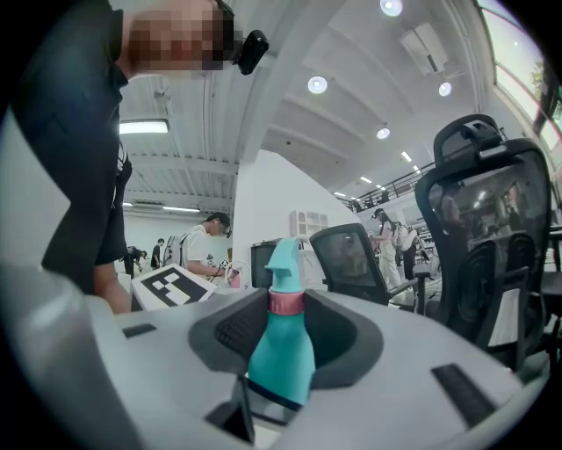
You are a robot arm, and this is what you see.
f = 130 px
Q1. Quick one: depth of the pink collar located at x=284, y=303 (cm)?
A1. 9.9 cm

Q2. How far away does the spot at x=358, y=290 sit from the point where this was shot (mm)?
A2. 640 mm

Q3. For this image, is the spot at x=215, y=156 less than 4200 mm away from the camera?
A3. Yes

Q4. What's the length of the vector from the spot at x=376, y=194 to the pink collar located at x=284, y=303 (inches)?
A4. 255.5 in

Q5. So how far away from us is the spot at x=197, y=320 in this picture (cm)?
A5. 5.1 cm

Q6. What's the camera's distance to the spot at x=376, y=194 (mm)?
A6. 5097 mm

